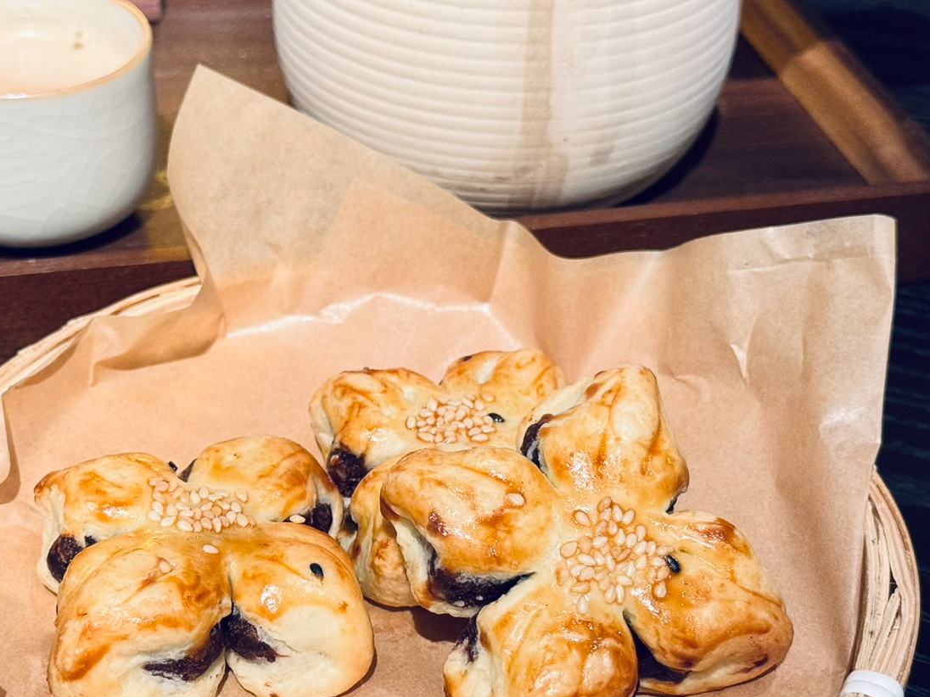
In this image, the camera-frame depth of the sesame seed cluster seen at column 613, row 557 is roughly 0.309 meters.
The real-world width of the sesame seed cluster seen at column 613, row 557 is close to 0.019 meters.
